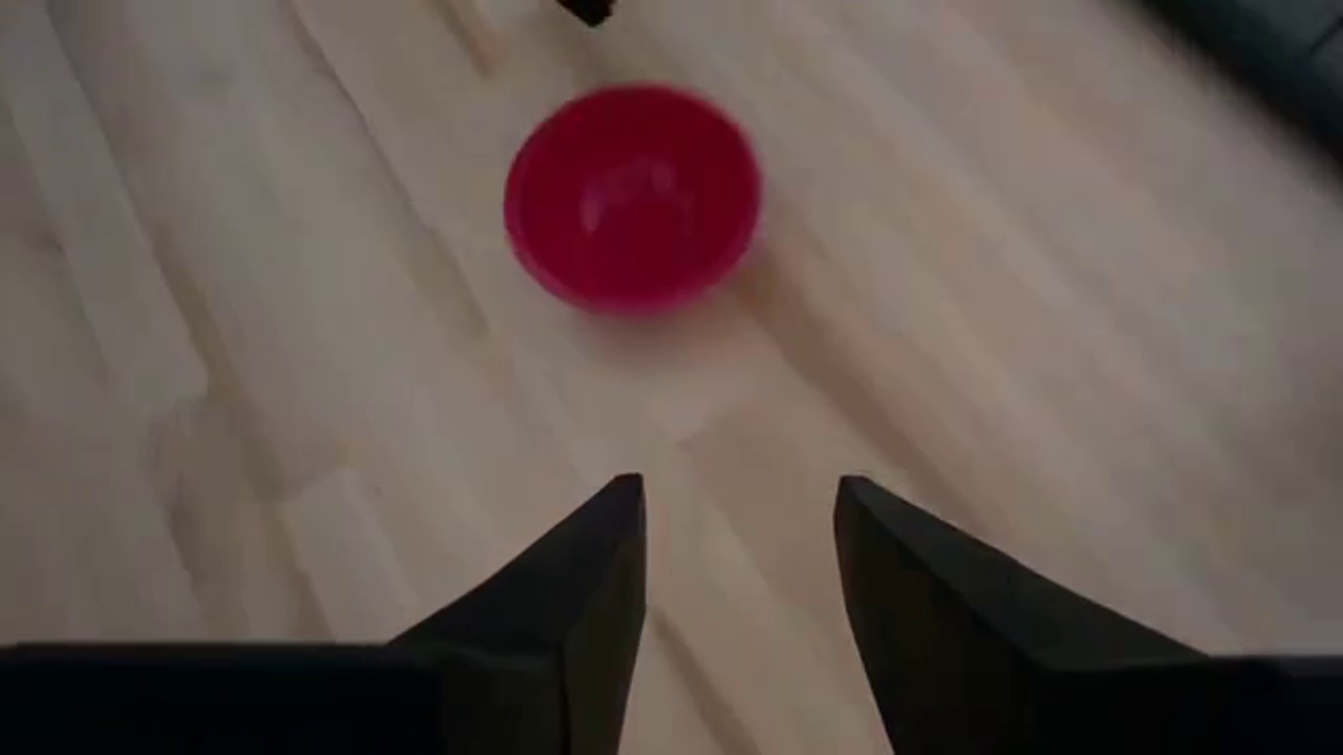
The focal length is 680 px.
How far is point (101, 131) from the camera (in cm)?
41.8
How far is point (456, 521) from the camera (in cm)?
33.0
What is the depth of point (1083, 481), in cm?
31.5
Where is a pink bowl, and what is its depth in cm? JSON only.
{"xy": [632, 202], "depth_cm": 35.8}
